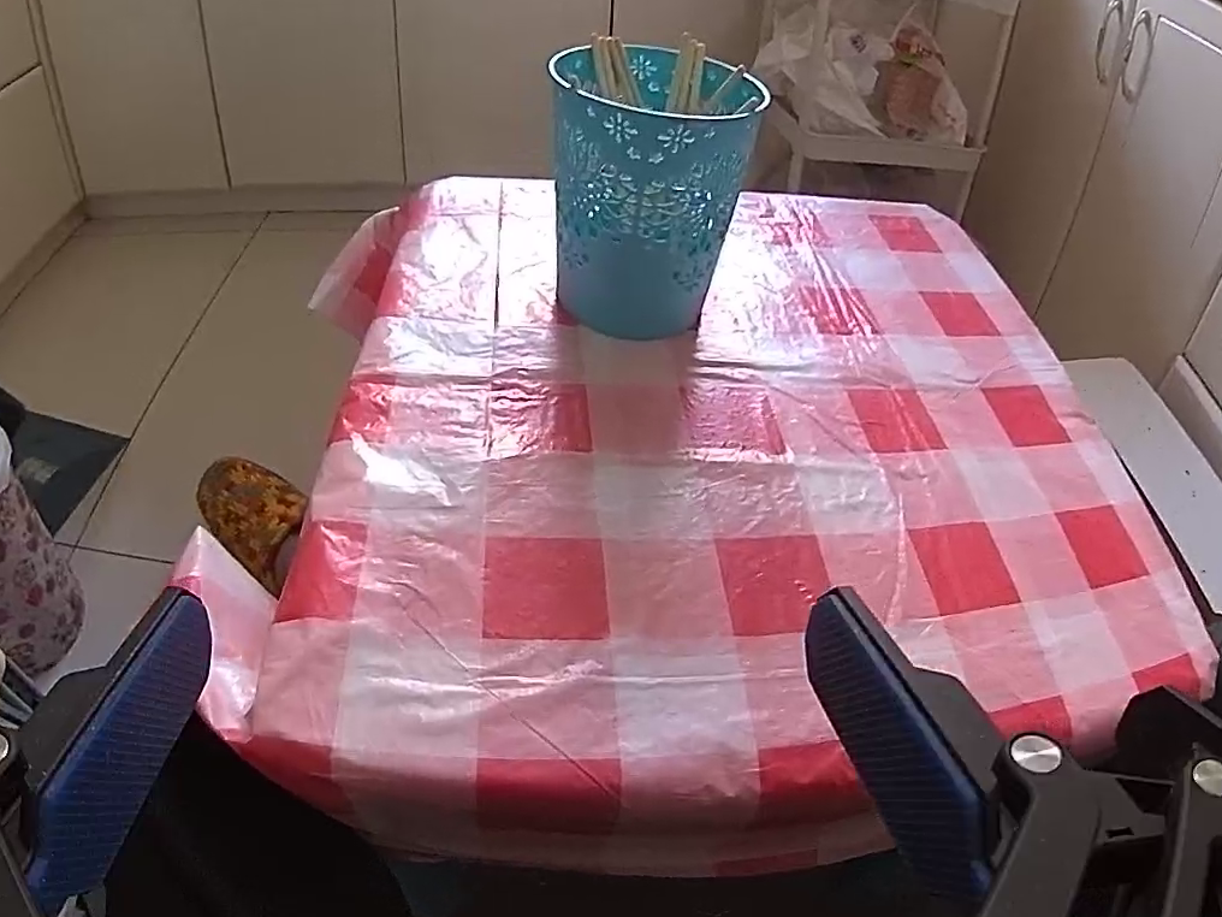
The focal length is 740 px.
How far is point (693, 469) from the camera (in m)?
0.38
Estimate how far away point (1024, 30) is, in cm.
95.2
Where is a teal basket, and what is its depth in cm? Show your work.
Location: (648, 207)
Edge pixels: (555, 184), (733, 214)
Size in pixels = √((733 − 555)² + (214 − 184)²) = 181 px
Actual size ≈ 10.5 cm
Distance = focal length × actual size ÷ size in pixels = 740 × 10.5 ÷ 181 = 42.9 cm
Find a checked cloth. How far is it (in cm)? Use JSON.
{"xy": [690, 520], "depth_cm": 35.4}
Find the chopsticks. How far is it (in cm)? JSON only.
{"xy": [688, 78], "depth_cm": 43.7}
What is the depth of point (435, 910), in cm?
52.3
